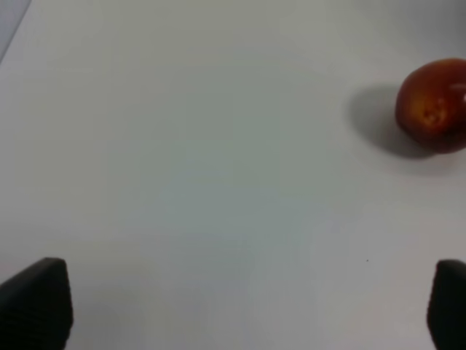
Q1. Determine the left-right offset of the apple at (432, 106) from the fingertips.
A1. 15.3 cm right.

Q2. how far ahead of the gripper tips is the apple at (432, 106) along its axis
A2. 24.3 cm.

